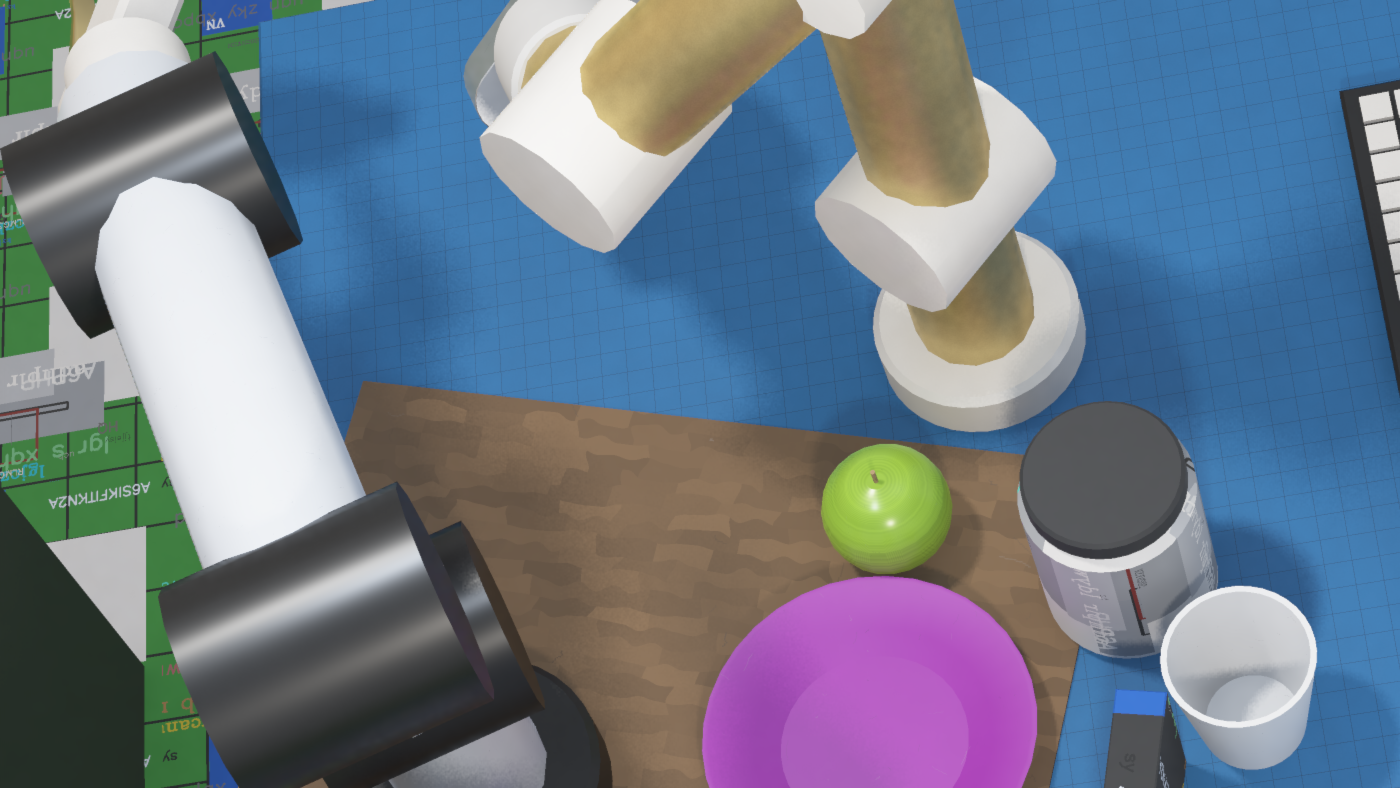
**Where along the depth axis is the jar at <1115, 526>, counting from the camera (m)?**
1.92 m.

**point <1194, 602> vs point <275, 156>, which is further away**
Point <275, 156>.

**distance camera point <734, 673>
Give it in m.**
2.05 m.

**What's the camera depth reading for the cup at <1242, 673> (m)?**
2.00 m.

